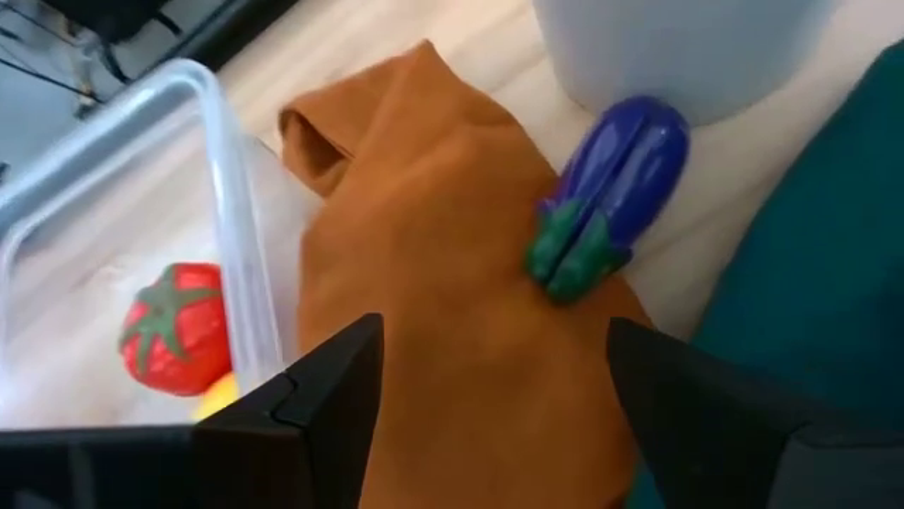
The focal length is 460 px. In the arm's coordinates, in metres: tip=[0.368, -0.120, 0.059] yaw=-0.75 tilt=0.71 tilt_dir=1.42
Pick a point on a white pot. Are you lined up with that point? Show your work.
White pot: pixel (664, 41)
Going straight down, the gripper lands at: (523, 340)
Error right in the image: about 0.044 m
Error up in the image: about 0.079 m
Image right, in the arm's axes = (cos(yaw), sin(yaw)) = (cos(-0.75), sin(-0.75)) = (0.732, -0.682)
Image up, in the arm's axes = (-sin(yaw), cos(yaw)) = (0.682, 0.732)
Move = error right * image right + error up * image up = 0.044 * (0.732, -0.682) + 0.079 * (0.682, 0.732) = (0.086, 0.028) m
Target = tip + move = (0.368, -0.120) + (0.086, 0.028) = (0.454, -0.092) m
Length of the move = sqrt(0.086^2 + 0.028^2) = 0.090 m
Lined up (within 0.02 m)? 0.090 >= 0.02, so no
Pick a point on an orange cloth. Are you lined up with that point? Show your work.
Orange cloth: pixel (439, 283)
Going straight down, the gripper lands at: (523, 340)
Error right in the image: about -0.021 m
Error up in the image: about 0.016 m
Image right, in the arm's axes = (cos(yaw), sin(yaw)) = (cos(-0.75), sin(-0.75)) = (0.732, -0.682)
Image up, in the arm's axes = (-sin(yaw), cos(yaw)) = (0.682, 0.732)
Move = error right * image right + error up * image up = -0.021 * (0.732, -0.682) + 0.016 * (0.682, 0.732) = (-0.004, 0.026) m
Target = tip + move = (0.368, -0.120) + (-0.004, 0.026) = (0.364, -0.094) m
Length of the move = sqrt((-0.004)^2 + 0.026^2) = 0.026 m
Lined up (within 0.02 m)? 0.026 >= 0.02, so no
